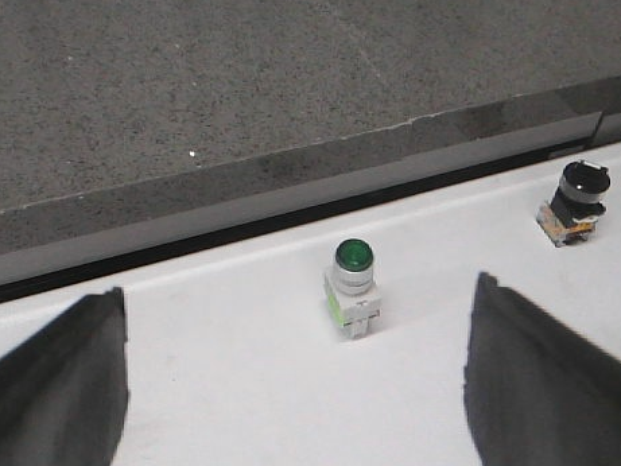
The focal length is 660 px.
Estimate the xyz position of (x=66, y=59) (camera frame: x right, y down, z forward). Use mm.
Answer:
(-200, -142, 531)

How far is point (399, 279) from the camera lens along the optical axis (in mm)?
517

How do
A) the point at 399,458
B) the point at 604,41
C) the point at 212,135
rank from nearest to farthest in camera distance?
the point at 399,458 → the point at 212,135 → the point at 604,41

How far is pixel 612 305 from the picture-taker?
20.01 inches

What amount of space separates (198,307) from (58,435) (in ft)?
1.346

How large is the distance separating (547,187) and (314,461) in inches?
12.58

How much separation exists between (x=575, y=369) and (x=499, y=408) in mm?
20

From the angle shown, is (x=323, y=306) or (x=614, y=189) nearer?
(x=323, y=306)

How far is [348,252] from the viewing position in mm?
429

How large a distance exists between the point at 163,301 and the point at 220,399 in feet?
0.300

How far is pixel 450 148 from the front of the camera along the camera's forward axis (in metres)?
0.561

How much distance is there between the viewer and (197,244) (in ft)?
1.757

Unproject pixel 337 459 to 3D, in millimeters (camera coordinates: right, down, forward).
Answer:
(17, 140, 426)

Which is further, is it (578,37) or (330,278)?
(578,37)

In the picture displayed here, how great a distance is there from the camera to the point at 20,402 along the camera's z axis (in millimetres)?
79

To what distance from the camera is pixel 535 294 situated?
1.677ft

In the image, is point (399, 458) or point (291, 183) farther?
point (291, 183)

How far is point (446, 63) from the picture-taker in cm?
54.3

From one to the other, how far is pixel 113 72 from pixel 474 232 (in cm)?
32.2

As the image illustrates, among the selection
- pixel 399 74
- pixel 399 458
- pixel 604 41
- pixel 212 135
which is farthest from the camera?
pixel 604 41

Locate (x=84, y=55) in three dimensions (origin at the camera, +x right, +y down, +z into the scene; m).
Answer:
(-0.188, -0.147, 0.536)

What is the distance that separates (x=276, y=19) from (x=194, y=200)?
208mm

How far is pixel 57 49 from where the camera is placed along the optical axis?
541 mm
